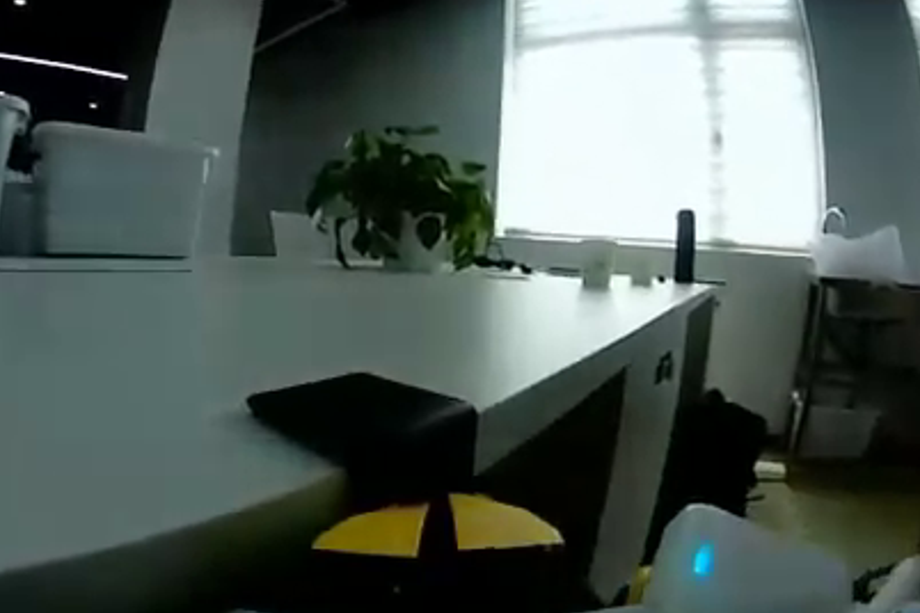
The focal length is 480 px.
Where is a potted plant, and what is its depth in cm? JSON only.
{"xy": [417, 211], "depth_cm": 99.4}
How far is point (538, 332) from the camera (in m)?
0.31
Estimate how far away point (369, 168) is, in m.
1.00
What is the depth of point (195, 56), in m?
2.65
